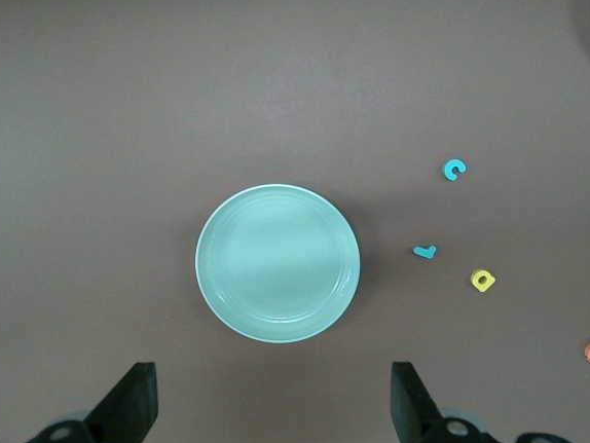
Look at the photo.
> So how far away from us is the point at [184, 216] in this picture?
49.7 centimetres.
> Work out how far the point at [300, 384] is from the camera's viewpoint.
53.4 centimetres.
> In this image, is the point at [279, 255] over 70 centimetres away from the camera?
No.
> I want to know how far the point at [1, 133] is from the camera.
48.6 centimetres.
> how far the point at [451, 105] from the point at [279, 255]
27.3 centimetres.
